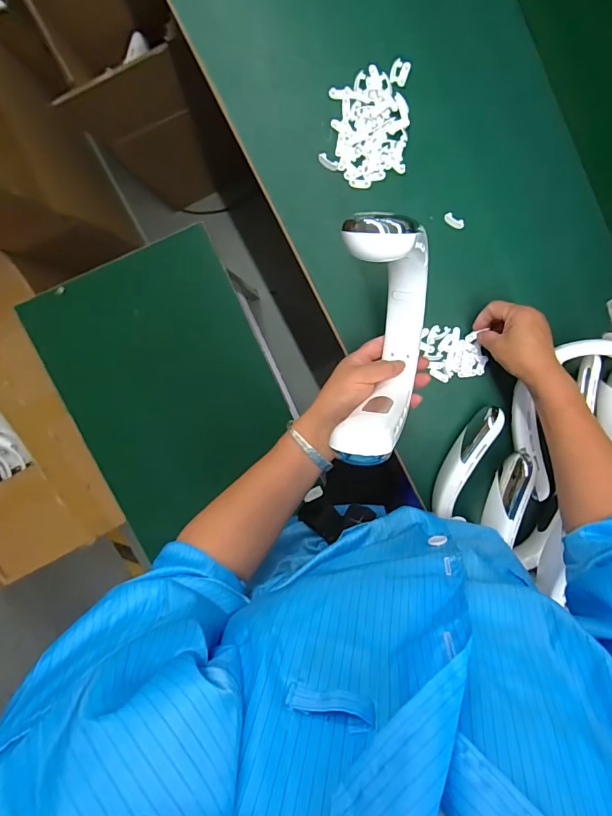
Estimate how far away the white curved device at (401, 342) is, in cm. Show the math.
Edge pixels: (387, 213), (374, 465)
Real size ≈ 23.2 cm
Apparent size = sqrt((387 - 374)^2 + (465 - 213)^2) = 252 px
Focal length ≈ 420 px
Distance from the camera = focal length * real size / apparent size = 420 * 23.2 / 252 = 38.7 cm
